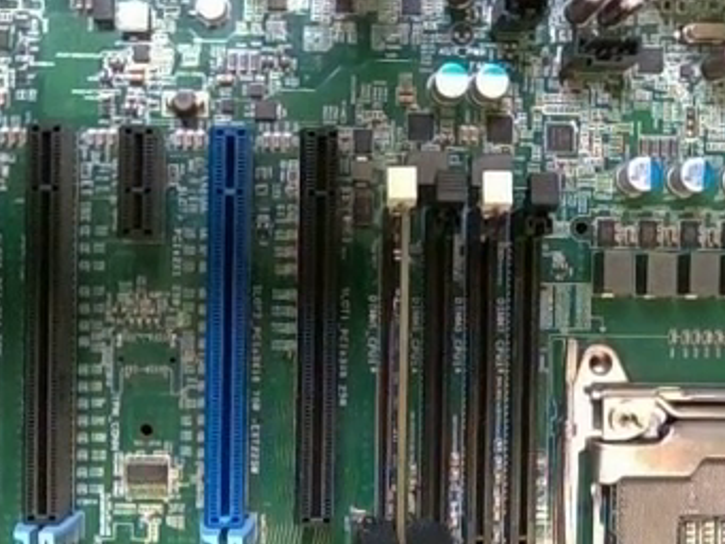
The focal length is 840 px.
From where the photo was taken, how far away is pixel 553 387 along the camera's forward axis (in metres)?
0.20

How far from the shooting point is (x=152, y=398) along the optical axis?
19.5 cm

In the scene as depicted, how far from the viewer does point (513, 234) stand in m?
0.20

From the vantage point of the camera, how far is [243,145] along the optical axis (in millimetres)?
192

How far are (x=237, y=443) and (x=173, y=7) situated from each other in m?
0.10

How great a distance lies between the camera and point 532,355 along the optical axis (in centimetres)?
19.9

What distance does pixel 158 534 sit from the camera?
0.638ft

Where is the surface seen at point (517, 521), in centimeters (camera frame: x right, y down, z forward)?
(3.7, 5.9, 19.7)

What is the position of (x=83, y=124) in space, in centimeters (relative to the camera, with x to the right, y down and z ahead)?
(-6.5, -3.5, 19.6)

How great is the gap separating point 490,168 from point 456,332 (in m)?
0.04

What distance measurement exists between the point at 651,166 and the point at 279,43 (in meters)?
0.09

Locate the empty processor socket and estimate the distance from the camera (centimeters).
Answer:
(719, 515), 20.1 centimeters

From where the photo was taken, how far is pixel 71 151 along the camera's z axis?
0.19 m

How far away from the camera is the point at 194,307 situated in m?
0.20
